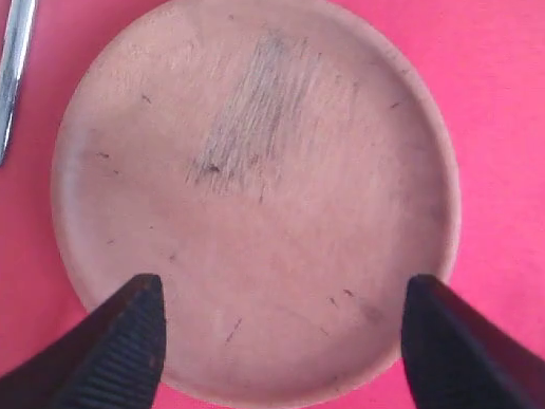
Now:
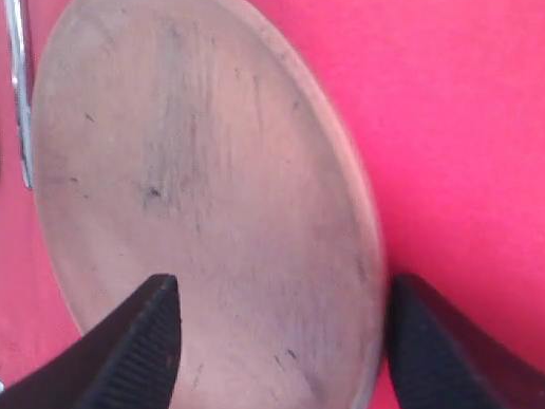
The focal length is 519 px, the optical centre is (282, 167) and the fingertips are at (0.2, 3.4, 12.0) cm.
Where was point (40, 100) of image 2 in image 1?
[94, 76]
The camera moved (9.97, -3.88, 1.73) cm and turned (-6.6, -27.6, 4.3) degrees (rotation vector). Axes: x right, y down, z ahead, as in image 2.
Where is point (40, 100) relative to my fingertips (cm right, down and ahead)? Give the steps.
Match in image 1: (94, 76)
Lens distortion: small
With the camera's turn undone = (94, 76) rotated by (6.6, 27.6, -4.3) degrees = (342, 23)
Parallax in x = 342 - 40 = 302 px
Pixels from centre = 342 - 282 = 60 px
Depth = (focal length × move right - pixels from centre × move ahead) / parallax = (519 × 9.97 - 60 × 1.73) / 302 = (5174.43 - 103.8) / 302 = 5070.63 / 302 = 16.8 cm
Right of the camera ≈ -7.7 cm
Down from the camera ≈ -2.1 cm
From the fingertips = (right, down, depth) - fingertips = (-7.7, -2.1, 16.8) - (0.2, 3.4, 12.0) = (-7.9, -5.5, 4.8) cm
Between the fingers? no
